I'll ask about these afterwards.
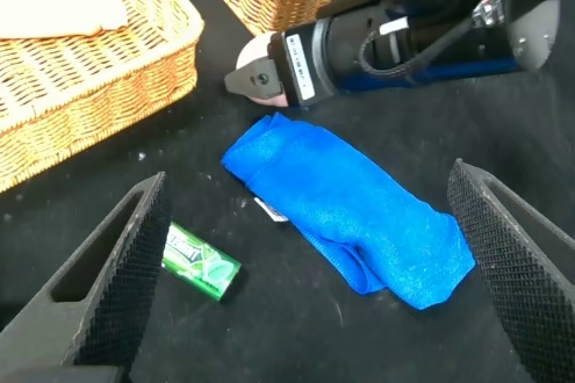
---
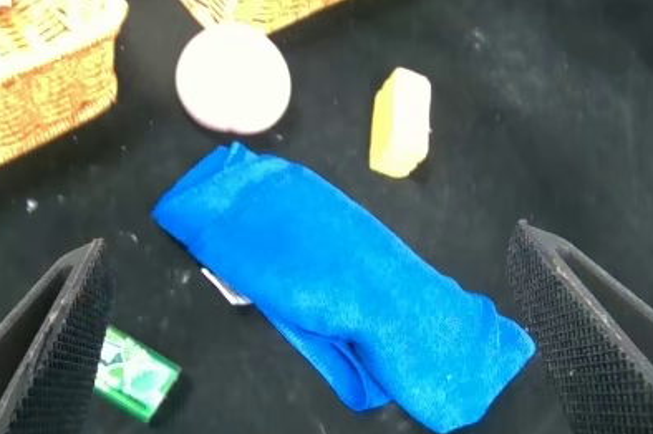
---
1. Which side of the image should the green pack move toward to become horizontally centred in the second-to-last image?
Right
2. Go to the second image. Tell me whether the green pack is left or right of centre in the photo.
Left
